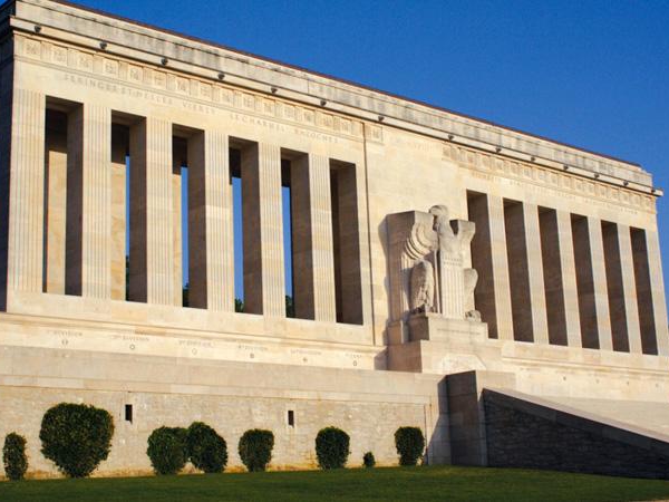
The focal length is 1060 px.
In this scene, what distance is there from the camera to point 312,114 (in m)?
38.8

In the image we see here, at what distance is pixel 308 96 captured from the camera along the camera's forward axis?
1514 inches

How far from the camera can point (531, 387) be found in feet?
138

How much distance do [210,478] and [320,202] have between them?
16.6 meters

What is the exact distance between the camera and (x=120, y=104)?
33.7m

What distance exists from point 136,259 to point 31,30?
7.64 metres

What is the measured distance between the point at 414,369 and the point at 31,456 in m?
16.4

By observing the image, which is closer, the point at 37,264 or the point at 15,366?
the point at 15,366

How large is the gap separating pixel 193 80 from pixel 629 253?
24.2 metres

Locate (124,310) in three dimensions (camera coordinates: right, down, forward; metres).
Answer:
(-6.28, 1.78, 31.92)

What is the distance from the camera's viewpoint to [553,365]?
4358 centimetres

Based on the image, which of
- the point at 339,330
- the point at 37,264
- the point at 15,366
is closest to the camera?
the point at 15,366

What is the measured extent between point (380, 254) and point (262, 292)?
552 cm

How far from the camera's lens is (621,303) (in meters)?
49.0

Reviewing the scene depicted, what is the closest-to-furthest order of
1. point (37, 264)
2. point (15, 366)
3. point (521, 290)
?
1. point (15, 366)
2. point (37, 264)
3. point (521, 290)

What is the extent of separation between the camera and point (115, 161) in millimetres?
37751

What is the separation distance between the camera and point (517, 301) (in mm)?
45351

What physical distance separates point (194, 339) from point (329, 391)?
632 centimetres

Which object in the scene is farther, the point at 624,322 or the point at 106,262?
the point at 624,322

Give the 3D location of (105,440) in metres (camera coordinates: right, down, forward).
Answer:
(-5.07, 4.18, 23.63)

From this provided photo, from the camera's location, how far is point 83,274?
31464 mm

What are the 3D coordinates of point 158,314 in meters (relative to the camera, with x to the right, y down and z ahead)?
(-5.37, 1.93, 32.65)

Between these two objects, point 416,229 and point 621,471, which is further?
point 416,229
